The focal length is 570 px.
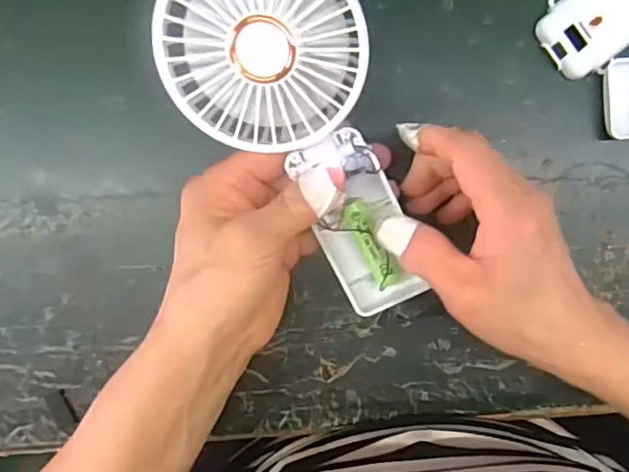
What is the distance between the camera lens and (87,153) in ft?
1.144

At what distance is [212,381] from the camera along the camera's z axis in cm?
28.4

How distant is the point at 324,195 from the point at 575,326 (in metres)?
0.128

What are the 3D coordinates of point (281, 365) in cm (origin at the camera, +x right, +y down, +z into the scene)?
(-1.7, 7.6, 34.4)

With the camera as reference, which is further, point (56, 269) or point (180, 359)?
point (56, 269)

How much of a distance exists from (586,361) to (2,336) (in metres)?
0.322

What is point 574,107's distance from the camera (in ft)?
1.035

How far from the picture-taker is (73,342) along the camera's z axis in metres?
0.357

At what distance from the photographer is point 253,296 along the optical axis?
26.4cm

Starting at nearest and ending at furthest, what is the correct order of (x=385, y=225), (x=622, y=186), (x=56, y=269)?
1. (x=385, y=225)
2. (x=622, y=186)
3. (x=56, y=269)

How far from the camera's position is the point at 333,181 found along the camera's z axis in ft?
0.869

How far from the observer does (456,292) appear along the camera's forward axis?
0.247 metres

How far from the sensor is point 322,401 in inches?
13.52

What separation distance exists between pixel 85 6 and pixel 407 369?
27.3cm

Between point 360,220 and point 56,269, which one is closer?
point 360,220

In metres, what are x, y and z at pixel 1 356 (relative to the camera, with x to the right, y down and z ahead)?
(-0.177, 0.071, 0.364)

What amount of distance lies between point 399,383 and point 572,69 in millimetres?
208

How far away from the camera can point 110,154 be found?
348 mm

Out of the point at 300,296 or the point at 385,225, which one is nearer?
the point at 385,225

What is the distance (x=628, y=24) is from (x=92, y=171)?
0.313 metres

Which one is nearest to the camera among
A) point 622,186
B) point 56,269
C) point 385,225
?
point 385,225

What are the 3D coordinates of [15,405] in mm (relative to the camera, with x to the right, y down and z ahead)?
(-169, 99, 364)

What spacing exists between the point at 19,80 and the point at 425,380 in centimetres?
28.7
